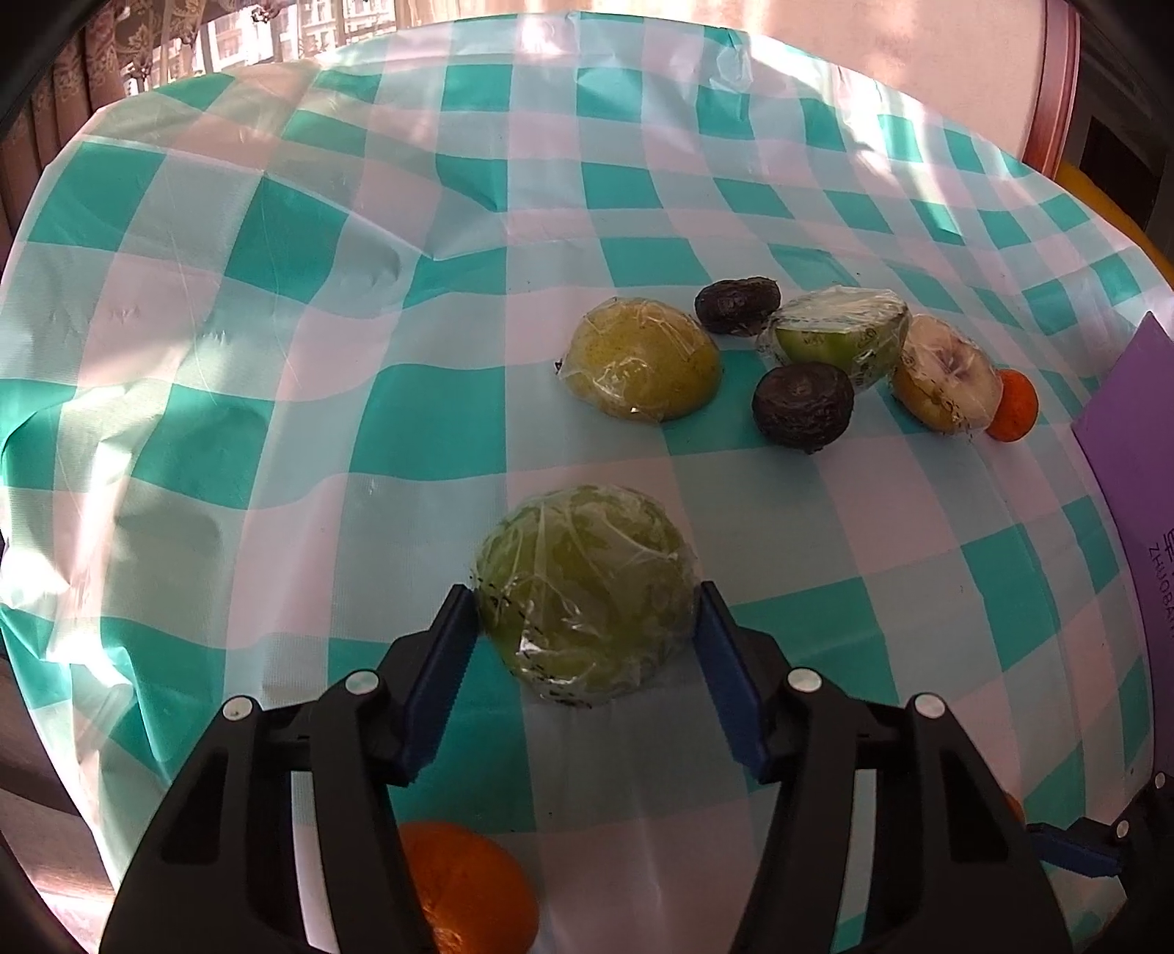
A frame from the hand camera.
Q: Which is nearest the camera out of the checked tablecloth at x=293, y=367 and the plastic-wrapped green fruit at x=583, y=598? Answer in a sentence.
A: Of the checked tablecloth at x=293, y=367 and the plastic-wrapped green fruit at x=583, y=598, the shallower in depth is the plastic-wrapped green fruit.
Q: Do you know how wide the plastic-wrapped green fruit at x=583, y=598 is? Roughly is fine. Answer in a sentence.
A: A gripper closing on the plastic-wrapped green fruit at x=583, y=598 needs an opening of about 53mm.
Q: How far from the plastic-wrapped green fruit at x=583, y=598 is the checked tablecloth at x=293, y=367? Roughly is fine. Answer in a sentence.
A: The estimated distance from the plastic-wrapped green fruit at x=583, y=598 to the checked tablecloth at x=293, y=367 is 179mm.
